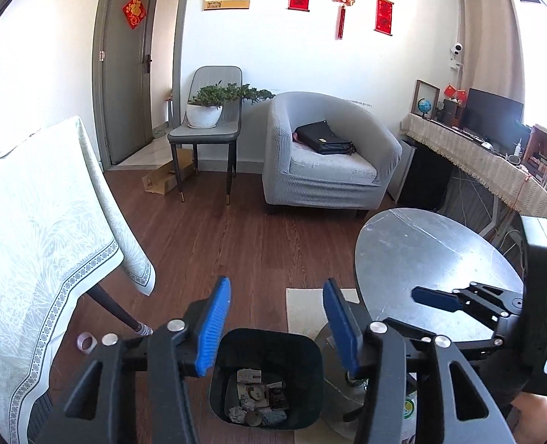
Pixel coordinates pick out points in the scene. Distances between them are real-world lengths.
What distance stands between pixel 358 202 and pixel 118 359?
50.81 inches

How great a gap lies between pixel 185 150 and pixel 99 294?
1.388 meters

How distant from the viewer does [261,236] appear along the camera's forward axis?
1168 mm

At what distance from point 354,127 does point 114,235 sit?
1.383 m

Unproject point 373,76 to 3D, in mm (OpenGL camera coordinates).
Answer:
(727, 1066, -1318)

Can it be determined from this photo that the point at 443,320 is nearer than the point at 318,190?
Yes

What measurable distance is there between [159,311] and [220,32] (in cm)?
168.5

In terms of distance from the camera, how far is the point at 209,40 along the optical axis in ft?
3.861

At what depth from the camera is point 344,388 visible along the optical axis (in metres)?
0.475

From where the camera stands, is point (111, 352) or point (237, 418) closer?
point (111, 352)

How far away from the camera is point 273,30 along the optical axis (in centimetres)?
115.2

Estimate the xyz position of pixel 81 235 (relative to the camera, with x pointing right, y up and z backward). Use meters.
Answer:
(-0.323, -0.022, -0.288)

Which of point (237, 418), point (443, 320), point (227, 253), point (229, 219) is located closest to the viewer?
point (443, 320)

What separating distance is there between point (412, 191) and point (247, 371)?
1.652 m

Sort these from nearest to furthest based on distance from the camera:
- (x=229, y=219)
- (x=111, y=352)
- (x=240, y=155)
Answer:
(x=111, y=352), (x=229, y=219), (x=240, y=155)

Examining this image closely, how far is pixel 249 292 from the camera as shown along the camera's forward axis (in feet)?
2.899

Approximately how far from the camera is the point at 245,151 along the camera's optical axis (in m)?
1.670

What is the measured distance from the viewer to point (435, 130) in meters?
1.161

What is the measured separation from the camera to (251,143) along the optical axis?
163.3 centimetres

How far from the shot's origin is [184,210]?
1.300 m

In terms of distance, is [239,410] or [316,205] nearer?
[239,410]

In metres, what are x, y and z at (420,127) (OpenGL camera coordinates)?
(1.064, 0.690, -1.325)

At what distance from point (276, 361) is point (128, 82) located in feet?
8.398
